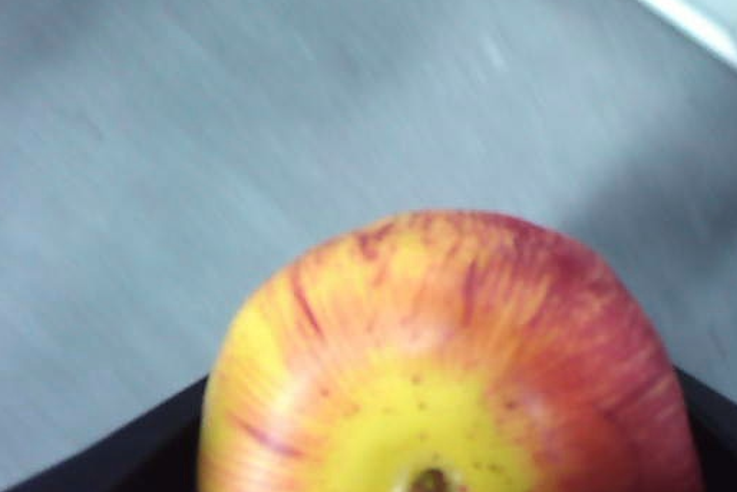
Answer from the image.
The apple sits 7 cm from the camera.
